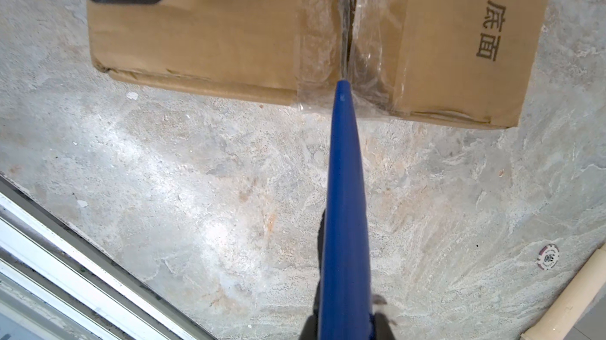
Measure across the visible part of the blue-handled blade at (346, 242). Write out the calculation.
True size ≈ 1.3 cm
Edge pixels: (323, 242), (367, 242)
Size in pixels = 367 - 323 = 44 px
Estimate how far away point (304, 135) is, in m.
0.322
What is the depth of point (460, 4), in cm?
14.2
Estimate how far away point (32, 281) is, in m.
0.284
